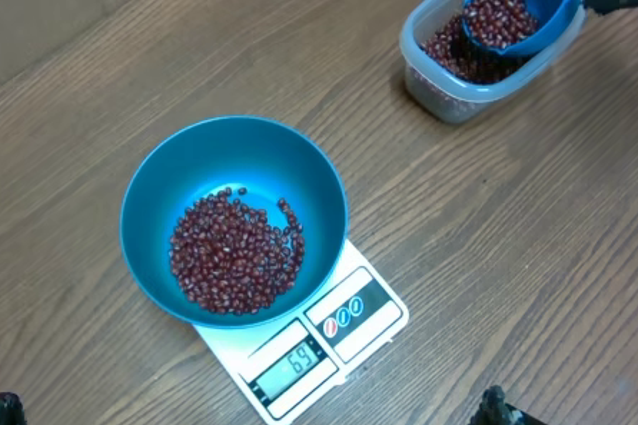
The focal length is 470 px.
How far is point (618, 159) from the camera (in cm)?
44.4
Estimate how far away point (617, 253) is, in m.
0.415
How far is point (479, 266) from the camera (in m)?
0.419
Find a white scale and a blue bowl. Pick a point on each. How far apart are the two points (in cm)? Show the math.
White scale: at (289, 357), depth ≈ 38.7 cm
Blue bowl: at (232, 152), depth ≈ 39.4 cm
Difference across the image ≈ 17.8 cm
Depth difference = 39.4 - 38.7 = 0.7 cm
Straight-line distance = √(difference across the image² + depth difference²) = √(17.8² + 0.7²) = 17.8 cm
